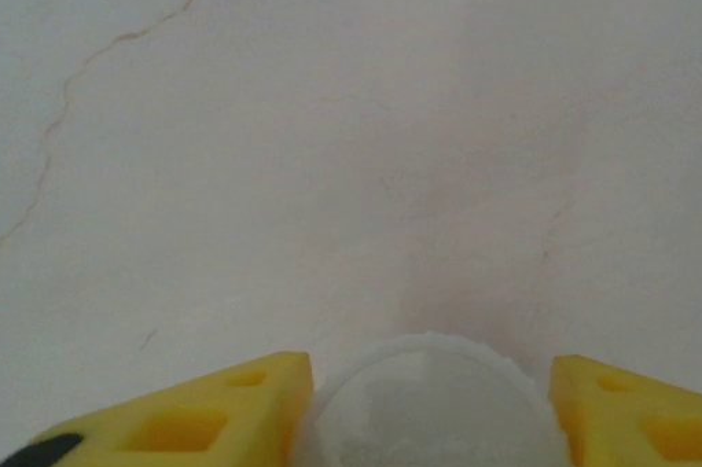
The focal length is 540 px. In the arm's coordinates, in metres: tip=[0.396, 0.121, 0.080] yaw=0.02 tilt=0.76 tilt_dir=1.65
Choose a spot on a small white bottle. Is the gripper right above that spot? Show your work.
Small white bottle: pixel (427, 430)
Going straight down, the gripper lands at: (431, 382)
Offset right in the picture ≈ 0.000 m
Offset up in the picture ≈ -0.006 m
Picture right, in the arm's axes = (cos(yaw), sin(yaw)) = (cos(0.02), sin(0.02)) = (1.000, 0.020)
Picture up, in the arm's axes = (-sin(yaw), cos(yaw)) = (-0.020, 1.000)
Move = offset right × picture right + offset up × picture up = 0.000 × (1.000, 0.020) + (-0.006) × (-0.020, 1.000) = (0.000, -0.006) m
Goal = tip + move = (0.396, 0.121) + (0.000, -0.006) = (0.396, 0.115) m
Length of the move = √(0.000² + (-0.006)²) = 0.006 m
Lined up (within 0.02 m)? 0.006 < 0.02, so yes
